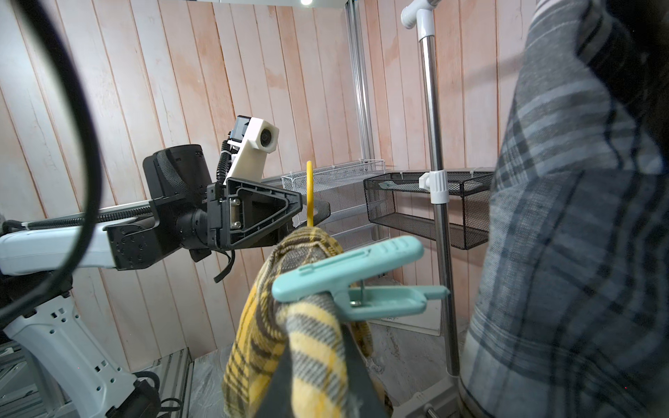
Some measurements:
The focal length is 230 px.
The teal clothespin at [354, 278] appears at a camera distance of 8.0 centimetres.
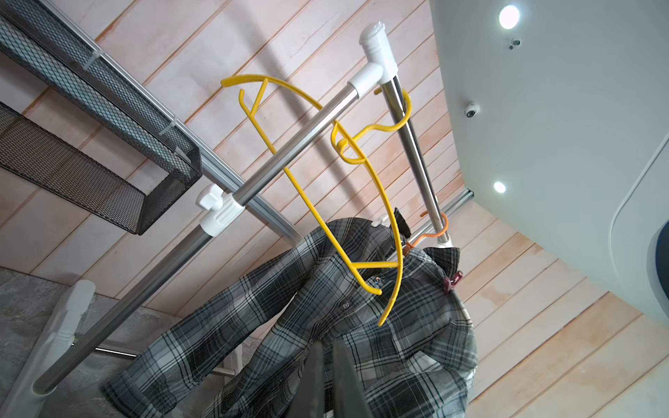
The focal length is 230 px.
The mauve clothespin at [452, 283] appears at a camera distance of 38.1 centimetres.
